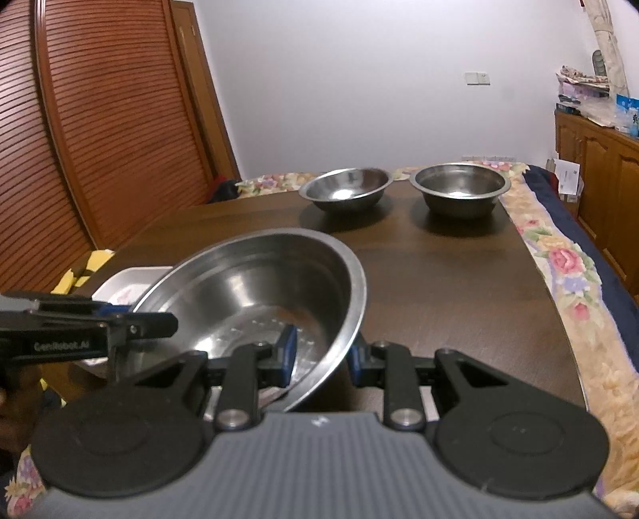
Prompt: From this vantage point, how far off is point (192, 125)?
Response: 1.174 m.

Prompt: Estimate how far point (362, 23) lies from point (192, 125) in the physical scene.
Response: 1.303 m.

Prompt: Taking point (524, 351) as the reference, how far behind it is point (398, 154) in depth?
Response: 1.767 m.

Prompt: Quick one: point (88, 114) nearer the lens than point (254, 169)? (Y/N)
Response: Y.

Prompt: How far is point (398, 154) to point (88, 114)?
Response: 1.851 m.

Prompt: In this picture, how far from the camera is point (362, 23)?
Response: 1.449 m.

Prompt: depth of point (443, 274)
Response: 0.247 m.

Prompt: What's the 3D distance point (443, 274) to point (524, 351)?
Response: 0.105 m.

